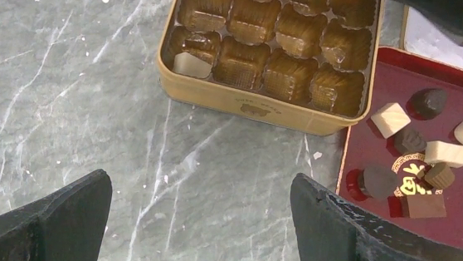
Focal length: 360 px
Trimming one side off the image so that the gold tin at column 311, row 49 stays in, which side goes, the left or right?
Left

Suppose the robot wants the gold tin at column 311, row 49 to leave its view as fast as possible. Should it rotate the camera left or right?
Left

